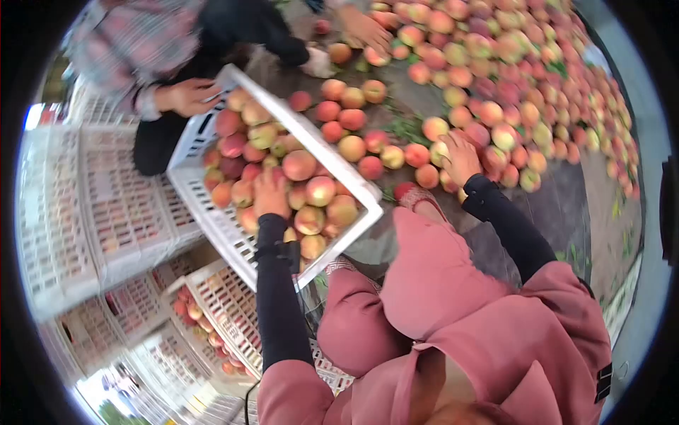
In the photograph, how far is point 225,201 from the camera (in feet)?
1.862

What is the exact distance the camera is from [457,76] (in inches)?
18.00

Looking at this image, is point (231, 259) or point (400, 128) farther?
point (400, 128)

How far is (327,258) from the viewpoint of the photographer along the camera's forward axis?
412 millimetres

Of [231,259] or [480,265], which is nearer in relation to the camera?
[231,259]

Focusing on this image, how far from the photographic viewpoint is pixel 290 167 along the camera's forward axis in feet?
1.514

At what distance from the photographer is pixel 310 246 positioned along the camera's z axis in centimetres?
51.1

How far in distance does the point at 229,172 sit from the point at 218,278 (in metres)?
0.401

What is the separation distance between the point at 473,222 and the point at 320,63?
0.700m

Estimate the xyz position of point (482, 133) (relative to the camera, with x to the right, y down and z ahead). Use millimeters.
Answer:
(353, -200, 455)

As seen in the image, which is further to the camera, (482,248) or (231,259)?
(482,248)

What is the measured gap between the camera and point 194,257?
0.860 m

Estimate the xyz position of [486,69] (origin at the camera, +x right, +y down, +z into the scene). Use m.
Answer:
(0.388, -0.389, 0.411)

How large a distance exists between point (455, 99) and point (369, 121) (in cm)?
27.3

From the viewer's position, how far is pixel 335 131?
60.1 cm

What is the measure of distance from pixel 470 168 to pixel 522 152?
11.19 inches

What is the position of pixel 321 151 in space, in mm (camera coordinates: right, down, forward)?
(-46, -111, 400)

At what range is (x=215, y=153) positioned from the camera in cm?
53.3

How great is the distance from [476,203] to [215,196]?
0.664 metres

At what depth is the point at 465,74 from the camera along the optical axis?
441 millimetres

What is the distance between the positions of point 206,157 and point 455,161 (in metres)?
0.662
